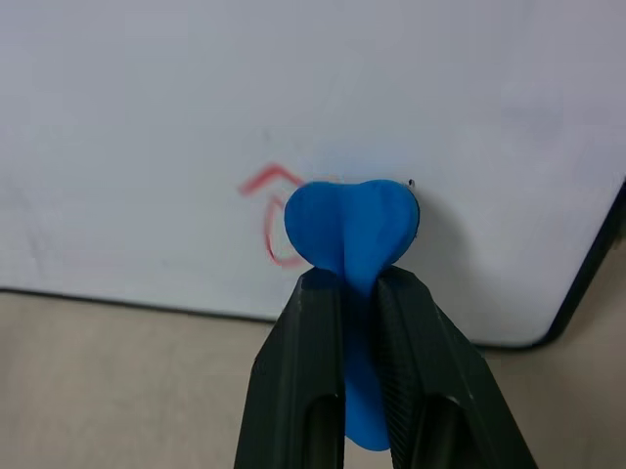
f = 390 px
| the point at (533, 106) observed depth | 8.6 centimeters |
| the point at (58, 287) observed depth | 17.5 centimeters |
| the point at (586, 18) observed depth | 7.5 centimeters |
